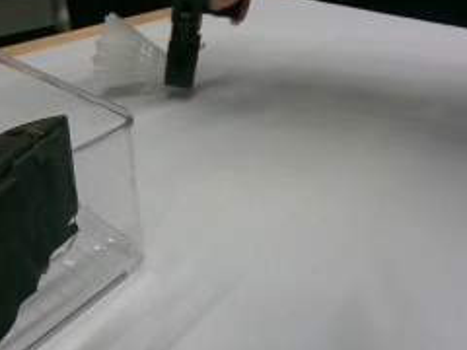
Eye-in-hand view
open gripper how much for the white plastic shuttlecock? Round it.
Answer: The white plastic shuttlecock: about 5 cm.
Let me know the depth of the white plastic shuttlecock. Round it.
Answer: Its depth is about 34 cm.
